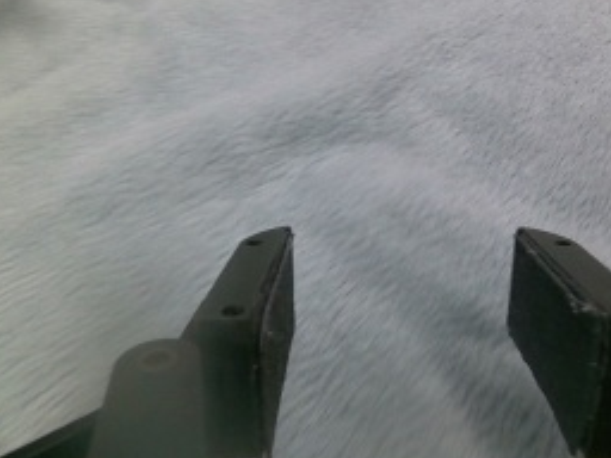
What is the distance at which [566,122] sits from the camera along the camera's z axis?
0.163 metres

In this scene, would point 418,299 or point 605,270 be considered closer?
point 605,270

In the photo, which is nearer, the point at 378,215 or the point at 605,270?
the point at 605,270

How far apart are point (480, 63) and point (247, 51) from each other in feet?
0.312

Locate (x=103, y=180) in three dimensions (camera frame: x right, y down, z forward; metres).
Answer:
(-0.071, -0.017, 0.193)

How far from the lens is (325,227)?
162mm

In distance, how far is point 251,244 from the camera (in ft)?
0.321

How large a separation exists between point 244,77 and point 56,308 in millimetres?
109

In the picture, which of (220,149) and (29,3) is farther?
(29,3)

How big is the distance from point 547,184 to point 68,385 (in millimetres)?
151

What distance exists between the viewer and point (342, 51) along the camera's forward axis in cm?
20.5

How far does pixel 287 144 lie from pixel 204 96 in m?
0.046

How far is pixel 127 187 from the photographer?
0.618 feet

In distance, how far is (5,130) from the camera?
8.69 inches

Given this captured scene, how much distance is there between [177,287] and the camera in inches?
6.38

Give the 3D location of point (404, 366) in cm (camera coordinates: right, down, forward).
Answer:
(2.6, 3.6, 13.3)

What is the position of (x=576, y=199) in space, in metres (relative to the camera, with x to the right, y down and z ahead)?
(0.081, -0.009, 0.148)

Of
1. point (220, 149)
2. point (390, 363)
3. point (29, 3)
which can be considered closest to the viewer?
point (390, 363)

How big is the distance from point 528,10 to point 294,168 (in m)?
0.112

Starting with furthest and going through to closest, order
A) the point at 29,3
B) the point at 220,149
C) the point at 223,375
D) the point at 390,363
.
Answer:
the point at 29,3
the point at 220,149
the point at 390,363
the point at 223,375

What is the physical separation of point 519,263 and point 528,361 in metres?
0.018

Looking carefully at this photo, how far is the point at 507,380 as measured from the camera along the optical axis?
4.85 inches

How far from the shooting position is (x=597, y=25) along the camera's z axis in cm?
18.2
